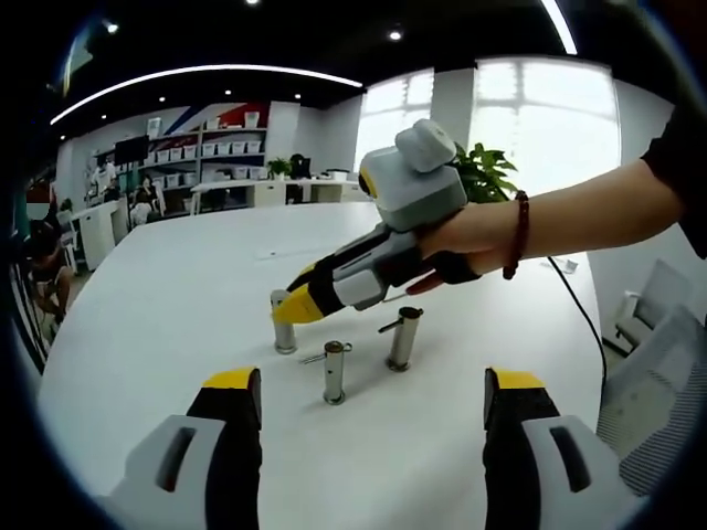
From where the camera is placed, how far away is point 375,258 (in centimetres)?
16.8

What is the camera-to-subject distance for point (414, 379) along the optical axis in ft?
0.676

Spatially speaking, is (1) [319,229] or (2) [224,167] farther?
(2) [224,167]

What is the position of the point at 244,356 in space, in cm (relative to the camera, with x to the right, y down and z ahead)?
(-12.5, 8.8, 20.3)

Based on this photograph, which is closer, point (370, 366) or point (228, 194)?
point (370, 366)

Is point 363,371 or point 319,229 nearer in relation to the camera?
point 363,371

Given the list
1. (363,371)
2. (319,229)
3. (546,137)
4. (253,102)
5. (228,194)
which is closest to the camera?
(363,371)

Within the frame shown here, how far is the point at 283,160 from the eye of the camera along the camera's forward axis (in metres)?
3.007

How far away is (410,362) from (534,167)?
2.522 m

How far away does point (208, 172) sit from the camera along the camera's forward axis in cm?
365.3

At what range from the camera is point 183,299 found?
0.264 m

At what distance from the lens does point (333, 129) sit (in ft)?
15.629

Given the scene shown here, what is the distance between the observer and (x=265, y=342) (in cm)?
22.7

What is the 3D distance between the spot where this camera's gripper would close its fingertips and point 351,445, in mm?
76

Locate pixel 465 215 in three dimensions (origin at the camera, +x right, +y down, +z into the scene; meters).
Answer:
(0.073, -0.040, 0.161)

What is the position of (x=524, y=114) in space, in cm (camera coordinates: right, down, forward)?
(167.1, -165.8, 166.7)

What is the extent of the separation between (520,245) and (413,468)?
183mm

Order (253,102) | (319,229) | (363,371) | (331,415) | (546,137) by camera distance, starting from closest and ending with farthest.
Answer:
1. (331,415)
2. (363,371)
3. (319,229)
4. (546,137)
5. (253,102)

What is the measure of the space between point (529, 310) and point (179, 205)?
530.4cm

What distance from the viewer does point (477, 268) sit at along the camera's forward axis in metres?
0.176

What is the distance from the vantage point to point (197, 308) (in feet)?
0.834

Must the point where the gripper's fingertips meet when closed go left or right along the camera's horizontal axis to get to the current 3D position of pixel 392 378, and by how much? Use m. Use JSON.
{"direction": "right", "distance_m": 0.020}

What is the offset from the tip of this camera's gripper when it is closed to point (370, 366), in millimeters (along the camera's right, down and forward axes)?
(-1, 37, 103)

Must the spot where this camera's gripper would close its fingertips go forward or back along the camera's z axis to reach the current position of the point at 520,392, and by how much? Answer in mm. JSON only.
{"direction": "back", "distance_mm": 43}

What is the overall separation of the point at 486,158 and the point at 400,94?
3521 millimetres

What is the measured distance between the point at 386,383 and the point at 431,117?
3.396 m

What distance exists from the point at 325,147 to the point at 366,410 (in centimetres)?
589.2
